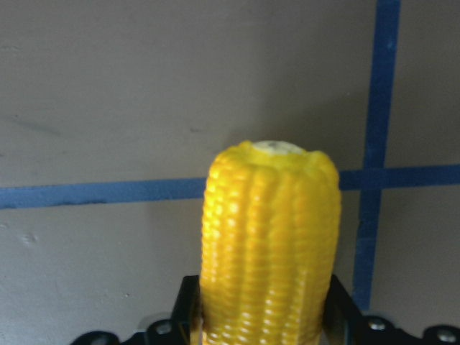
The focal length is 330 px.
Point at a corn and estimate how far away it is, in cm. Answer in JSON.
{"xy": [272, 206], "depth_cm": 11.0}
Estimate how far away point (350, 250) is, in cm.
16.2
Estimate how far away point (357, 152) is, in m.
0.148
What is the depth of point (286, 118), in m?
0.141
